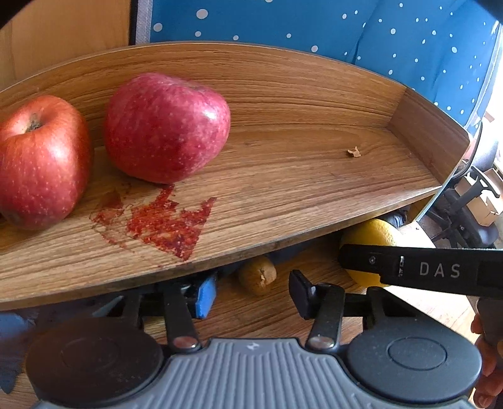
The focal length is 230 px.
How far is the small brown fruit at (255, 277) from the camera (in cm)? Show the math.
Real size: about 2.7 cm
Opposite edges: (245, 288), (271, 262)
Size in pixels = sqrt((271 - 245)^2 + (288 - 262)^2) = 37 px
Depth = focal length * real size / size in pixels = 230 * 2.7 / 37 = 16.8 cm
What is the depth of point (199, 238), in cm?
11.3
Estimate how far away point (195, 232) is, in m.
0.114
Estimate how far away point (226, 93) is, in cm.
15.1
